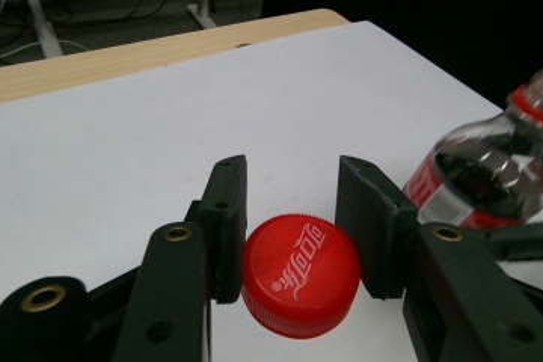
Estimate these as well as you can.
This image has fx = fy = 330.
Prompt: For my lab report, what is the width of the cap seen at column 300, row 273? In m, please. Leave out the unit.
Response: 0.031

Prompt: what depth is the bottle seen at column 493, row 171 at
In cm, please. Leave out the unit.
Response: 16.8

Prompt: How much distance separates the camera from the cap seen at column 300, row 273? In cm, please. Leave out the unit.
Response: 8.3

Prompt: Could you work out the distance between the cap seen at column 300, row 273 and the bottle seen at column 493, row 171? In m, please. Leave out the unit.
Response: 0.140

